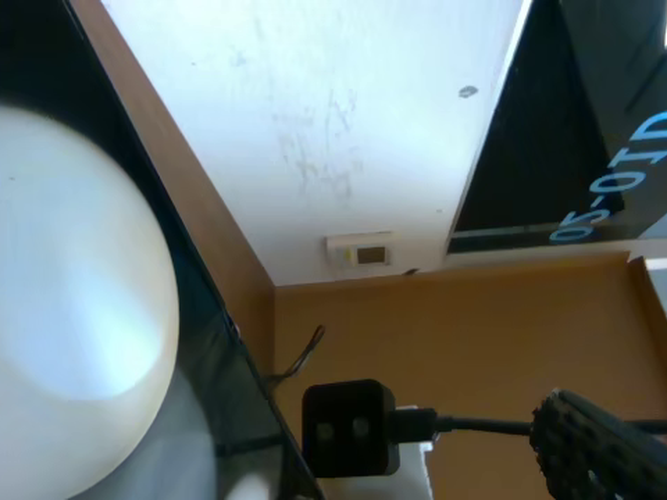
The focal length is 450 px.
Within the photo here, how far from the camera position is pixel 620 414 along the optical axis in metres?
0.838

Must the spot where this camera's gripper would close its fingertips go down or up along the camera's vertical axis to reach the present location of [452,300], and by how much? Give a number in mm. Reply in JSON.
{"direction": "down", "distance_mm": 77}

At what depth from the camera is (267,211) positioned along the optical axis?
0.738 m

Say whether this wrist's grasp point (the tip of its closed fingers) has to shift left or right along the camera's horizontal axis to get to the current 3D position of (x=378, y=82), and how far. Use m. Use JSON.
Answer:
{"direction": "right", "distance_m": 0.051}

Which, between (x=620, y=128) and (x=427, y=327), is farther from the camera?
(x=427, y=327)

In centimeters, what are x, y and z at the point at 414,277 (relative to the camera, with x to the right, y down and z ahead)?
(18.5, 6.2, 102.6)

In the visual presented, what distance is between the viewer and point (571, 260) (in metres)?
1.020

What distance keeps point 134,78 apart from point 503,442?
2.739ft

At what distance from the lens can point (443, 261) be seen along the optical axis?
1020mm

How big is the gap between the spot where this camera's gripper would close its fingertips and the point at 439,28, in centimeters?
44.5

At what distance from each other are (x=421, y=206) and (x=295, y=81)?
35.6 centimetres

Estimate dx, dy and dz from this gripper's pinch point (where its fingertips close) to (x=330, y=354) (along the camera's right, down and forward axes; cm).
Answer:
(-0.7, 18.4, 84.4)

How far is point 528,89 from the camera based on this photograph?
21.92 inches

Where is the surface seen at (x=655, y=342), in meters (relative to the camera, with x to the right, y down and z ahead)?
(0.647, 0.186, 0.894)

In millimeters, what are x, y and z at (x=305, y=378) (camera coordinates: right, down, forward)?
(-58, 261, 916)

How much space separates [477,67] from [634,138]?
0.361 meters

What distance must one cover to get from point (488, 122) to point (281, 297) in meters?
0.596

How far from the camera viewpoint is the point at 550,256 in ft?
3.388

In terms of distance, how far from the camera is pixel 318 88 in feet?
1.659

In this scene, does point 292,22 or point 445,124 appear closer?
point 292,22

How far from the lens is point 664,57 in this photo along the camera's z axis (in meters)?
0.538

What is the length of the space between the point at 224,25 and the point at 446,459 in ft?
2.579

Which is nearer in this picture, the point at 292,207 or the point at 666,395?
the point at 292,207

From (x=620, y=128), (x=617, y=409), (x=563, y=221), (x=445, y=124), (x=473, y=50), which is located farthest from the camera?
(x=563, y=221)

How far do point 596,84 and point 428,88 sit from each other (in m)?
0.229

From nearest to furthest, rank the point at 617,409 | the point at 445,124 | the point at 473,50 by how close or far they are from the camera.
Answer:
the point at 473,50 < the point at 445,124 < the point at 617,409

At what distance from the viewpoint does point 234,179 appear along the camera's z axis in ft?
2.129
